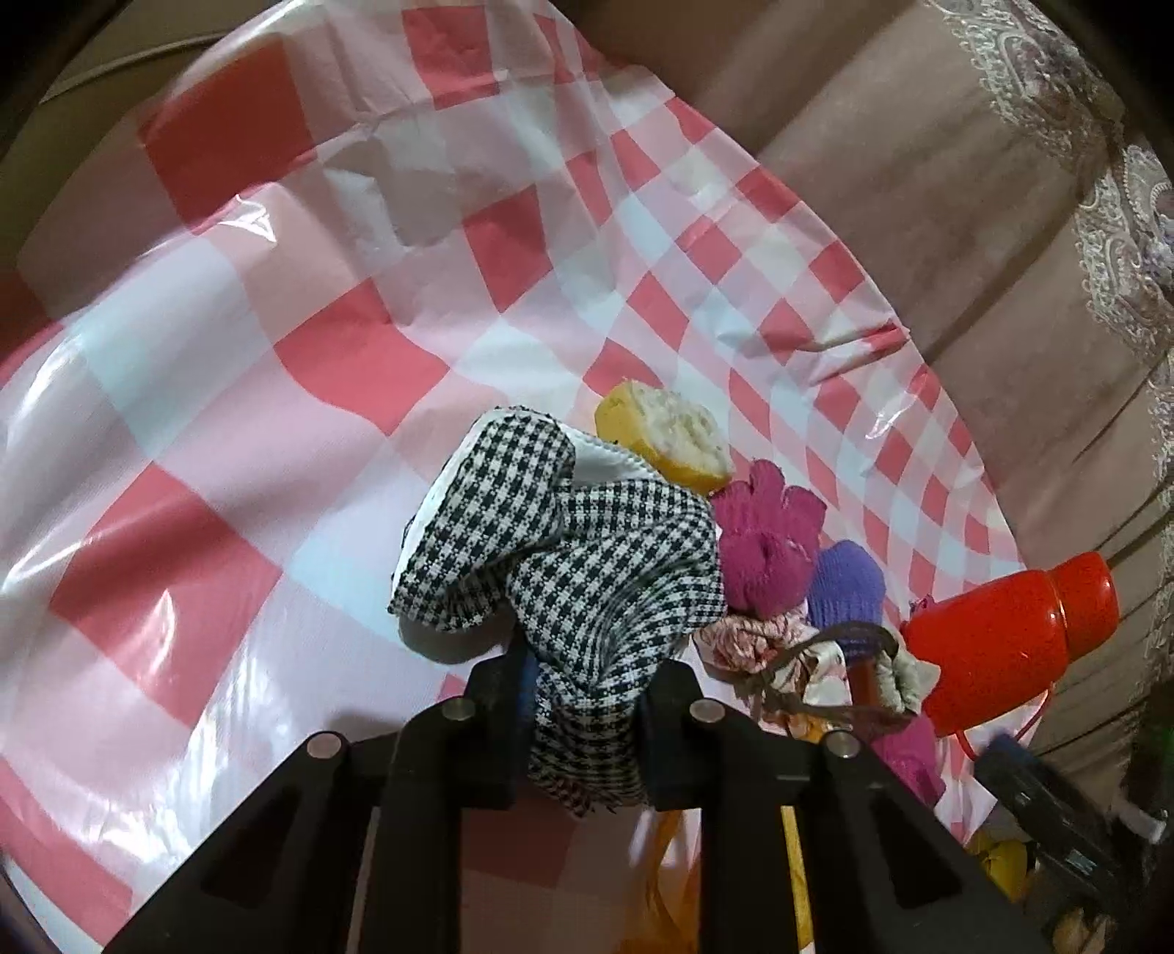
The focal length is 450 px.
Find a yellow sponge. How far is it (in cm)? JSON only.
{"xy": [664, 437], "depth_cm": 20.1}
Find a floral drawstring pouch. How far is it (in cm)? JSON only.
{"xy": [761, 639], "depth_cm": 17.0}
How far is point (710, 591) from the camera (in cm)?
9.5
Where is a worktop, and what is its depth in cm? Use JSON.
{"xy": [221, 439], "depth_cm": 10.0}
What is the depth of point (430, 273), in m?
0.17
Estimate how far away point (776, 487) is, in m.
0.20
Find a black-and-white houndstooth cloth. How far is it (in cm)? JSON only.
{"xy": [579, 557], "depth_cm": 8.8}
